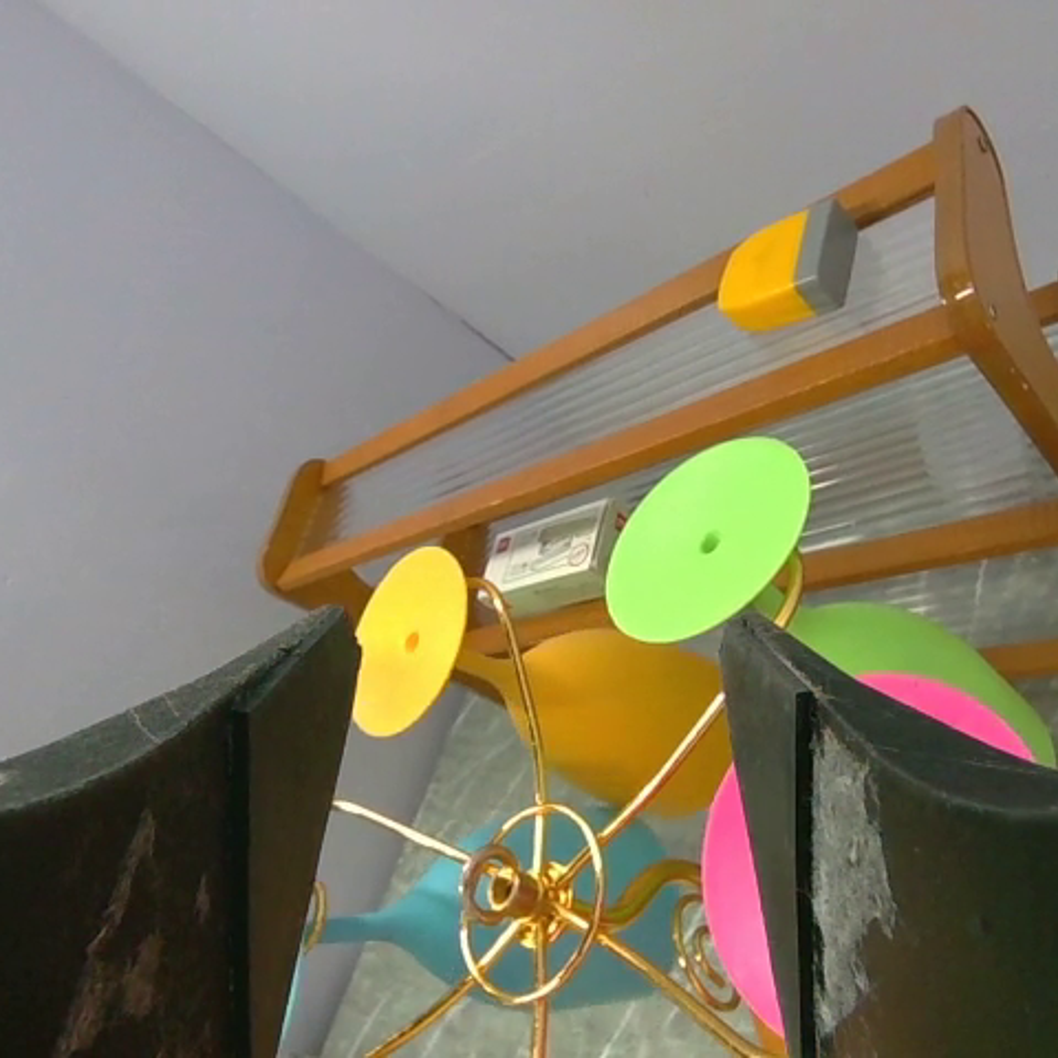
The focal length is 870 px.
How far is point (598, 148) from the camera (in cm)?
64.8
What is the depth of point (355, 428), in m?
0.855
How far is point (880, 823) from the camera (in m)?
0.074
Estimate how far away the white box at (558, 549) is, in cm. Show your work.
Real size ≈ 6.1 cm
Edges: (548, 519), (576, 603)
Size in pixels = √((576 - 548)² + (603 - 519)²) = 89 px
Depth = focal length · real size / size in pixels = 870 · 6.1 / 89 = 59.6 cm
